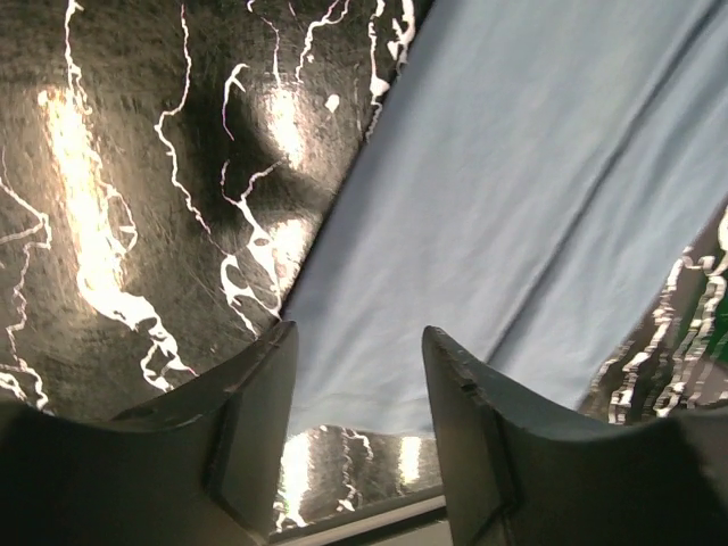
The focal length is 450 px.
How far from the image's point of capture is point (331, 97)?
7.04 inches

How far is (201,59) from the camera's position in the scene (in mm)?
157

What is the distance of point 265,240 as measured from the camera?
0.641 feet

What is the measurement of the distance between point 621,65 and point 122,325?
0.258 metres

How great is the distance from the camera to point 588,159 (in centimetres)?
22.5

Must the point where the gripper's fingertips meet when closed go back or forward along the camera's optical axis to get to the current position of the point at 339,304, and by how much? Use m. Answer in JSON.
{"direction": "forward", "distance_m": 0.074}

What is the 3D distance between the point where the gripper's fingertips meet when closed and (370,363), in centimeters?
10.3

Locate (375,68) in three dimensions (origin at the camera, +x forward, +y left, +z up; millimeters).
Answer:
(180, -4, 85)

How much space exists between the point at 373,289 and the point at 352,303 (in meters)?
0.013

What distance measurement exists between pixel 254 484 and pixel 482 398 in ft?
0.165

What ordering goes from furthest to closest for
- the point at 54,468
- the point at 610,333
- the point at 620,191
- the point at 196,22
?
the point at 610,333, the point at 620,191, the point at 196,22, the point at 54,468

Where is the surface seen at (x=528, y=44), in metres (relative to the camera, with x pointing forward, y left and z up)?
(0.193, -0.072, 0.102)

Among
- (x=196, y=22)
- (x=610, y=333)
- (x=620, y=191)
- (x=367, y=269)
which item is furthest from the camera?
(x=610, y=333)

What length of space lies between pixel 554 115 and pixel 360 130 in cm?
9.6

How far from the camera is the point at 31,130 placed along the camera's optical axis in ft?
0.489

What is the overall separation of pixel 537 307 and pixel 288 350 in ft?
0.646

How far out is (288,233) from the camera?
0.198 metres

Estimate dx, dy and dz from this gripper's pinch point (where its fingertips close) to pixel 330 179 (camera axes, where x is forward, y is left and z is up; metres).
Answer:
(0.044, 0.013, 0.062)

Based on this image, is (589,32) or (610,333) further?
(610,333)

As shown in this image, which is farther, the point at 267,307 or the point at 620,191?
the point at 620,191

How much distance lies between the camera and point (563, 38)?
197 mm

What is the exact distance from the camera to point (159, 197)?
173mm

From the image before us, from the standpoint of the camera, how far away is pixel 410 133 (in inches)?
7.67

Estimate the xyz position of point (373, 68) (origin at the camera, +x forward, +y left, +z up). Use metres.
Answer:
(0.180, -0.003, 0.085)

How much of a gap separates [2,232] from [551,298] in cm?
27.6

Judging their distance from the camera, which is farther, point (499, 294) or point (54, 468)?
point (499, 294)

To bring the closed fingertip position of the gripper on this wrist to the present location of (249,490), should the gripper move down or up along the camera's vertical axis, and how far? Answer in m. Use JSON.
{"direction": "down", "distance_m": 0.023}
